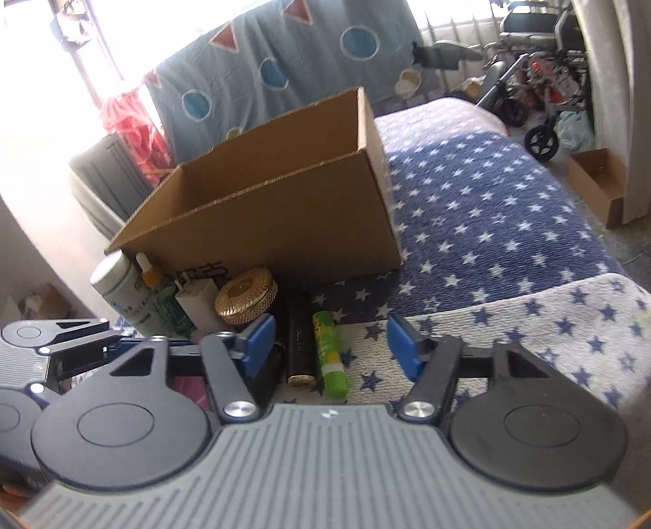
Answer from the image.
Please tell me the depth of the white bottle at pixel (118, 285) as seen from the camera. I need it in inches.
About 10.4 in.
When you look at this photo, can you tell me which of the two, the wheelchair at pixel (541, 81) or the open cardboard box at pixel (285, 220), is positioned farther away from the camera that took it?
The wheelchair.
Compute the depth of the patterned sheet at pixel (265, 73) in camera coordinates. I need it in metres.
About 1.661 m.
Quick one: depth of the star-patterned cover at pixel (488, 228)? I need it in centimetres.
About 26.5 cm.
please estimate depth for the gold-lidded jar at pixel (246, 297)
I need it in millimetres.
About 243 mm.
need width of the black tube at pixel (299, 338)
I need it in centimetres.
About 2.1 cm.
